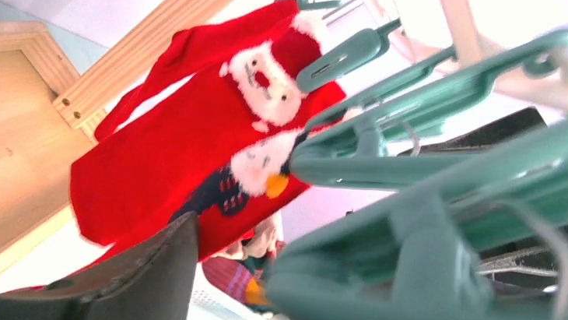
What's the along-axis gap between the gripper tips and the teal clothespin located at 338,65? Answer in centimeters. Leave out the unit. 9.9
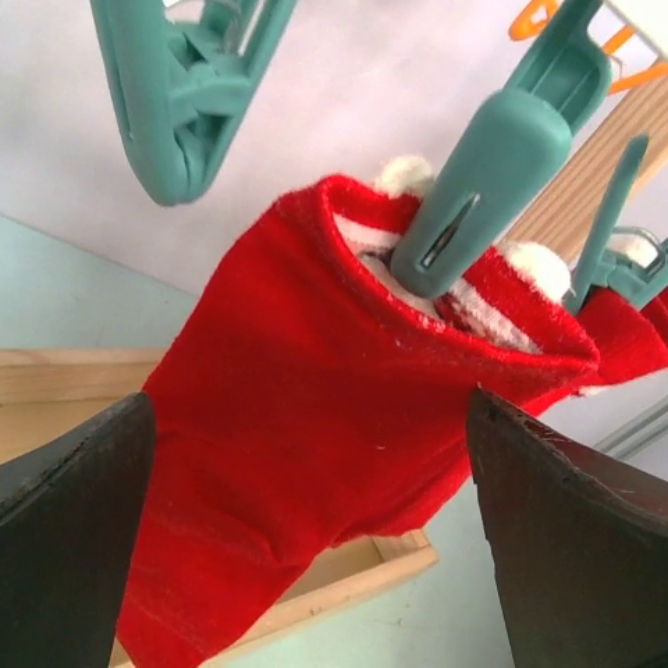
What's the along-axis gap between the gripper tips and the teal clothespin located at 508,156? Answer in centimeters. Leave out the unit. 1.5
